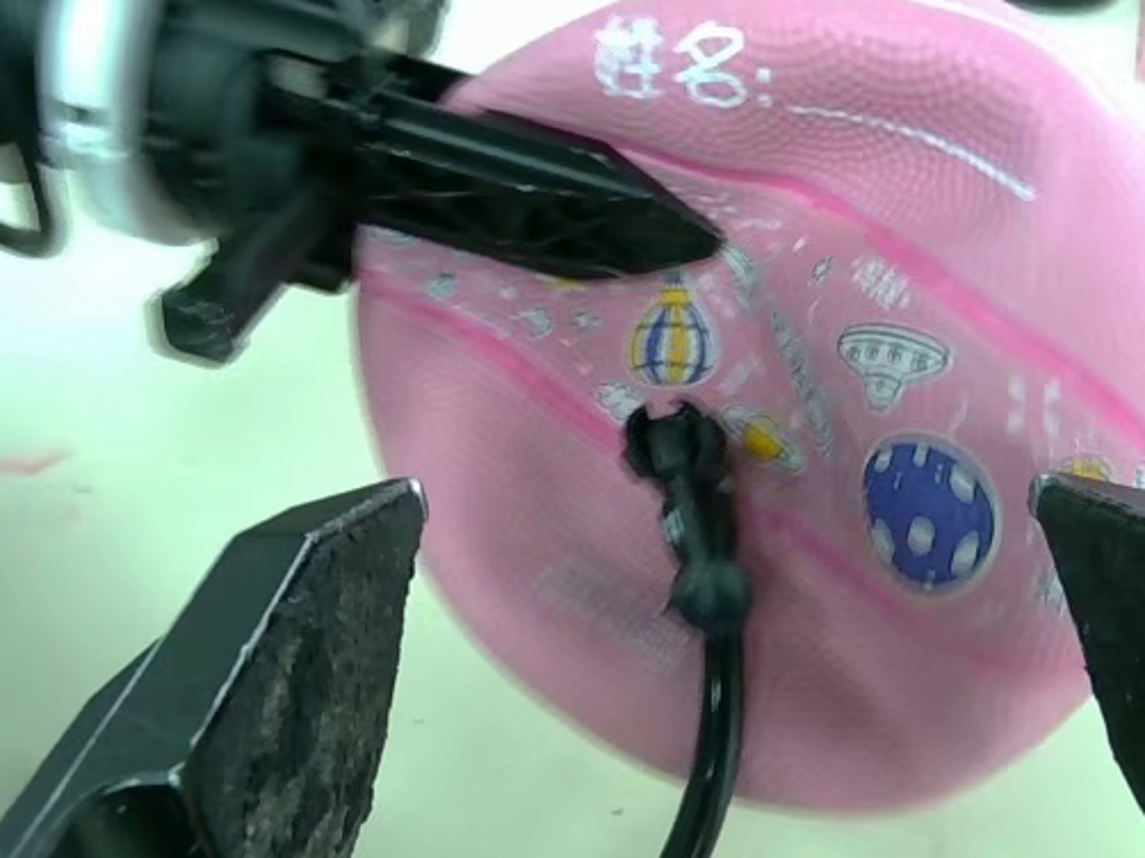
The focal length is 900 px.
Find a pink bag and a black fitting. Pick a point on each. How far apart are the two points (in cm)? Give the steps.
Pink bag: at (954, 306), depth ≈ 15.6 cm
Black fitting: at (676, 450), depth ≈ 17.0 cm
Gap across the image ≈ 5.4 cm
Depth gap = 17.0 − 15.6 = 1.4 cm
Straight-line distance = √(gap across the image² + depth gap²) = √(5.4² + 1.4²) = 5.6 cm
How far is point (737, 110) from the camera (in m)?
0.16
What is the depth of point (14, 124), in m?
0.16
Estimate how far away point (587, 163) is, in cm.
17.4
